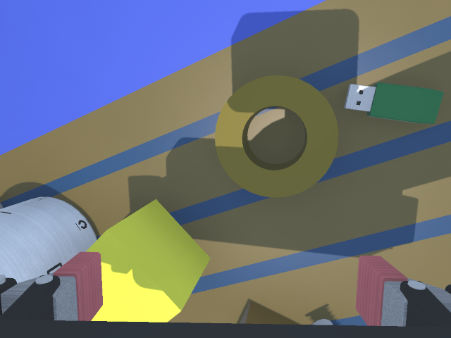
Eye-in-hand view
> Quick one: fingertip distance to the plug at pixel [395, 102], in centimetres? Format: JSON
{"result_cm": 11.4}
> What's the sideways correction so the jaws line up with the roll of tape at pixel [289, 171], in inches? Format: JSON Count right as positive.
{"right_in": 1.2}
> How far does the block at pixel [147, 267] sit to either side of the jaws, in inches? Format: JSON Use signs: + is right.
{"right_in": -1.5}
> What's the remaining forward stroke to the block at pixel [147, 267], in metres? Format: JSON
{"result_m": 0.023}
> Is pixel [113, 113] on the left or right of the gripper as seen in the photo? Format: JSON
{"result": "left"}
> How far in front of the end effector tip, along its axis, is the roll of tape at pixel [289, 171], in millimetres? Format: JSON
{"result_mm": 35}
